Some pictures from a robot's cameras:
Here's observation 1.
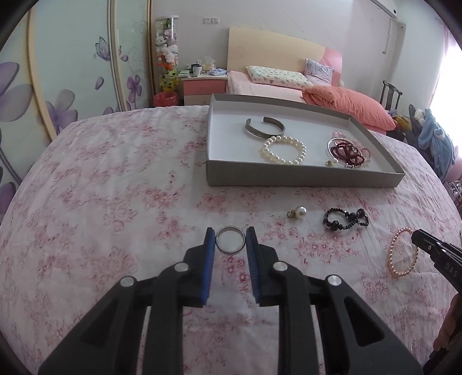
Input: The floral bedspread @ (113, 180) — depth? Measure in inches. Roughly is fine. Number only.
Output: 7
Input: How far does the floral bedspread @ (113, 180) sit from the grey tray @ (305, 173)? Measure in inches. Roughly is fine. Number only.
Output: 9
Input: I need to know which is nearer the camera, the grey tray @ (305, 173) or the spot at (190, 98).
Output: grey tray @ (305, 173)
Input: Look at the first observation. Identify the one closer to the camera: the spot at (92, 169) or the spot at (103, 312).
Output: spot at (103, 312)
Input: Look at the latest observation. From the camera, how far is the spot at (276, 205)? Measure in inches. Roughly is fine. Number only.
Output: 7
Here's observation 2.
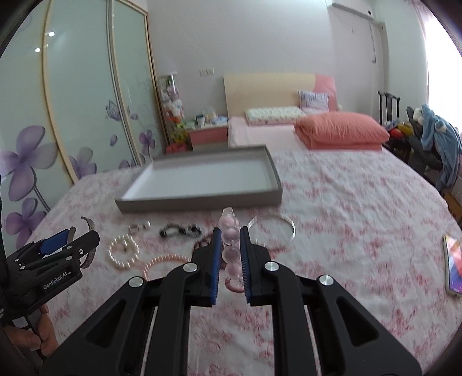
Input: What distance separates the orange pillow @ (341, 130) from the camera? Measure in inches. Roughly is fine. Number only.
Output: 39
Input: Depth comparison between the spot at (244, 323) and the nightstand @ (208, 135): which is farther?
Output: nightstand @ (208, 135)
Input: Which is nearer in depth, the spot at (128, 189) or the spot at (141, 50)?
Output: spot at (128, 189)
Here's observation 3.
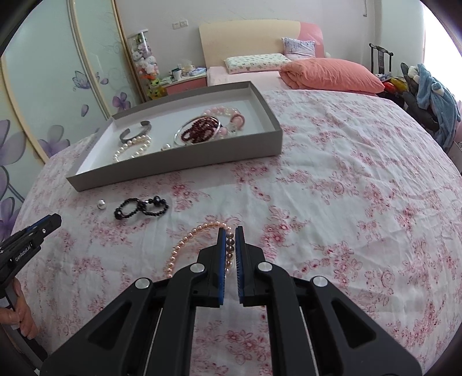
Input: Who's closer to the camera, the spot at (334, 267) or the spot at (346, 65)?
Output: spot at (334, 267)
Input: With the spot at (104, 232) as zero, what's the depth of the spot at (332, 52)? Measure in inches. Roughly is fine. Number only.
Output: 56
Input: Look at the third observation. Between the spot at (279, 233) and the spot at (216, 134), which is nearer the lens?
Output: spot at (279, 233)
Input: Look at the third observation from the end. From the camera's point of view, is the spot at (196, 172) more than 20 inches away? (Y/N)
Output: N
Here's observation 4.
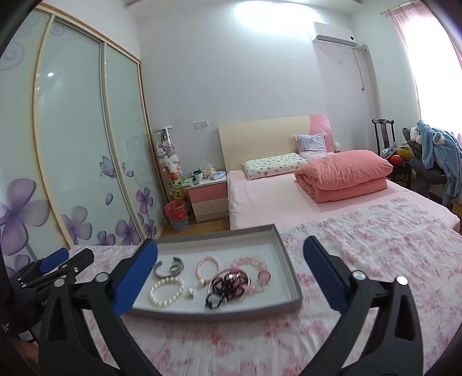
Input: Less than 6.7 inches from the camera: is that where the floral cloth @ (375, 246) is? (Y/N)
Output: N
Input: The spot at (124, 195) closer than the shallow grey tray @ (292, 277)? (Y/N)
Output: N
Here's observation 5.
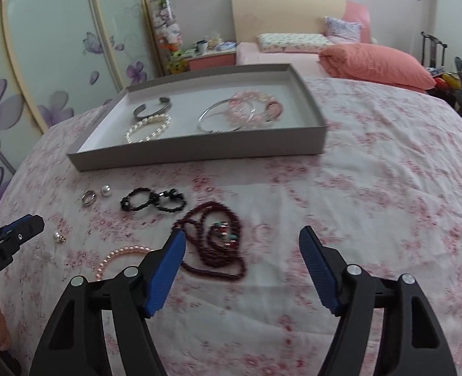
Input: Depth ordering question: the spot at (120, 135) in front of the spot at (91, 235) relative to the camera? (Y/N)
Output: N
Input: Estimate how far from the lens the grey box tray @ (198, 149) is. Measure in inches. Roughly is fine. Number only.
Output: 8
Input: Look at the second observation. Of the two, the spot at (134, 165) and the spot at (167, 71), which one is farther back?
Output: spot at (167, 71)
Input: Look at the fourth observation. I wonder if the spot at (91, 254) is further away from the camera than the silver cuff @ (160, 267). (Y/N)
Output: N
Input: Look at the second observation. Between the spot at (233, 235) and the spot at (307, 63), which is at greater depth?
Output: spot at (307, 63)
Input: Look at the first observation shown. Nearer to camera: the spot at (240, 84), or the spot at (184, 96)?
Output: spot at (240, 84)
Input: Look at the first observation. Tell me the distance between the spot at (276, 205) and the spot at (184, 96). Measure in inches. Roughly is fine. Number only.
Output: 78
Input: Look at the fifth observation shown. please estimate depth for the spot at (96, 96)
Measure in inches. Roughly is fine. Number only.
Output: 41
